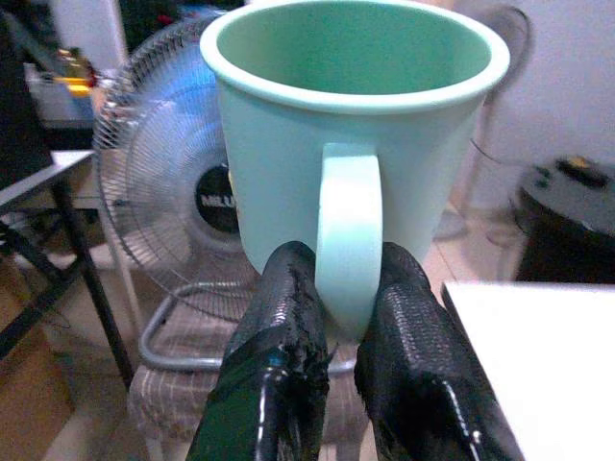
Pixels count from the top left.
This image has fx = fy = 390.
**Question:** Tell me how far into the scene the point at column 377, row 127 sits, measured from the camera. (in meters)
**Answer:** 0.079 meters

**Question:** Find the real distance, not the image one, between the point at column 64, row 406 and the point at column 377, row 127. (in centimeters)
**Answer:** 111.6 centimeters

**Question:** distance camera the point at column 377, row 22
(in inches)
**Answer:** 5.1 inches

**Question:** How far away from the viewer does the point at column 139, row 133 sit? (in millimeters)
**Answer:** 477 millimeters

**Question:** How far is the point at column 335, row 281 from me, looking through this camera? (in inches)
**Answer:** 2.7 inches

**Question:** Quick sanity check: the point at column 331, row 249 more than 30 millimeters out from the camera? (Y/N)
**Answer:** Y

